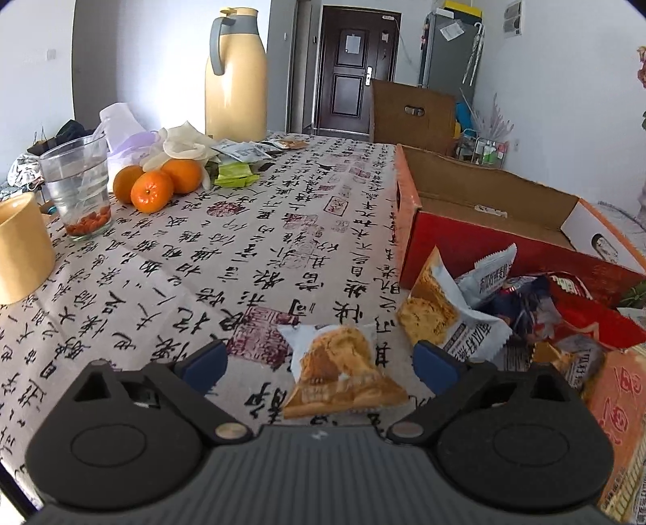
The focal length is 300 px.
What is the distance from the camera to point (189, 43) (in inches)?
82.28

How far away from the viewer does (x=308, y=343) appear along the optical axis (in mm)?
158

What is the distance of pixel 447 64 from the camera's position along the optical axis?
7.497 ft

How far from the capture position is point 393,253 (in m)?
0.286

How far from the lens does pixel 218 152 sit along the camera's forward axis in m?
0.404

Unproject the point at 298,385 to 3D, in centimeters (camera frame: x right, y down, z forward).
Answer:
(-1.0, 5.5, 13.6)

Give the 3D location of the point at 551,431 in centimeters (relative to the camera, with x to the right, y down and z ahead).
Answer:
(5.4, 3.8, 4.7)

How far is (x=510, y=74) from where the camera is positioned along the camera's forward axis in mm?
1581

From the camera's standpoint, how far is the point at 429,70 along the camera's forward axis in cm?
237.6

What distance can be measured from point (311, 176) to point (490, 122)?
2.399 metres

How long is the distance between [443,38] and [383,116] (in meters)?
2.173

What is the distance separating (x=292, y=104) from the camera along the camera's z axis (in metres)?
3.433

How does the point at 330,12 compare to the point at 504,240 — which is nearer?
the point at 504,240

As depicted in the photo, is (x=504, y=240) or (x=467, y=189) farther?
(x=467, y=189)

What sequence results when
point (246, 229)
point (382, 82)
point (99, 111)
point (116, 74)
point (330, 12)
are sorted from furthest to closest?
point (330, 12)
point (99, 111)
point (116, 74)
point (382, 82)
point (246, 229)

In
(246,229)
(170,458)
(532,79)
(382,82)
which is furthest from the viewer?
(532,79)

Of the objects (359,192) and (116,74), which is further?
(116,74)

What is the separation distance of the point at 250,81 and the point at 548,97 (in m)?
1.684

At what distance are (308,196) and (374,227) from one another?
0.102m

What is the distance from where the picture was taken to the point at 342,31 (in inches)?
139.44

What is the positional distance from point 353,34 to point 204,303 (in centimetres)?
493.5

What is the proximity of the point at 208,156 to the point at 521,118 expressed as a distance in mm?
2057

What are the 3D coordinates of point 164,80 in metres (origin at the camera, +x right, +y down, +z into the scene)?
(-1.587, -1.915, 2.329)
